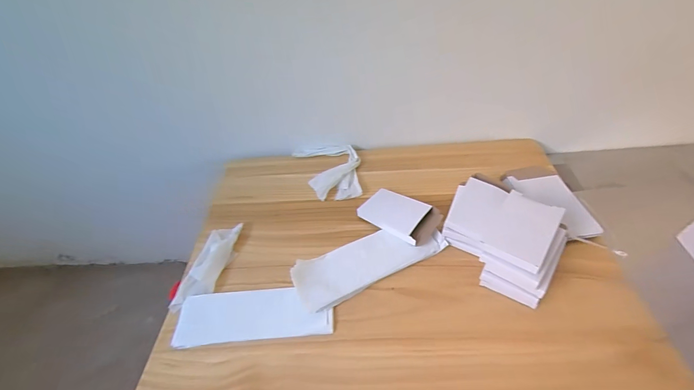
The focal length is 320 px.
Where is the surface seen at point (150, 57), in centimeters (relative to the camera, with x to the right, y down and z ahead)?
(-78.5, -54.8, 126.8)

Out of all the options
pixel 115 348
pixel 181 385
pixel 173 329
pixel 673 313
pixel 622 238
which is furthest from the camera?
pixel 115 348

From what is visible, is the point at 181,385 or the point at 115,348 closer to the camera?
the point at 181,385

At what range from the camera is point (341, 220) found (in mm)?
660

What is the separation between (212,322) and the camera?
1.721ft

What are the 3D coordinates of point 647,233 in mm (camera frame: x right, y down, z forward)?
(630, 79, 664)

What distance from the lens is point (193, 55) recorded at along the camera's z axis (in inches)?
51.70

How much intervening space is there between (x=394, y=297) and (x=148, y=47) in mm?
1343

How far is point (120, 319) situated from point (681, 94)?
1812mm

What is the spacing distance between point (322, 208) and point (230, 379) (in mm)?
349

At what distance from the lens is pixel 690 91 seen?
59.7 centimetres

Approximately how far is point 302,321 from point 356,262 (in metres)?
0.133

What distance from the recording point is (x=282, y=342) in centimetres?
48.7

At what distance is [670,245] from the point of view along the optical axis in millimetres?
629

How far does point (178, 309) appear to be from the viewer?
1.799ft

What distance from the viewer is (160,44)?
49.00 inches

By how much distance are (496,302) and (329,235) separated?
321mm

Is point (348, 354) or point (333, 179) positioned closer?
point (348, 354)

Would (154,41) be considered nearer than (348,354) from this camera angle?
No

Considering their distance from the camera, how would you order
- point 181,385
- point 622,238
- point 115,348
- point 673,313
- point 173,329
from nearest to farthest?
point 181,385 → point 173,329 → point 673,313 → point 622,238 → point 115,348

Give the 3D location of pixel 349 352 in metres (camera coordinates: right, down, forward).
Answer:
(0.003, 0.235, 0.473)

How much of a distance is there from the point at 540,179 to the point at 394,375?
19.56 inches

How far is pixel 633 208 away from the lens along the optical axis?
68.9cm
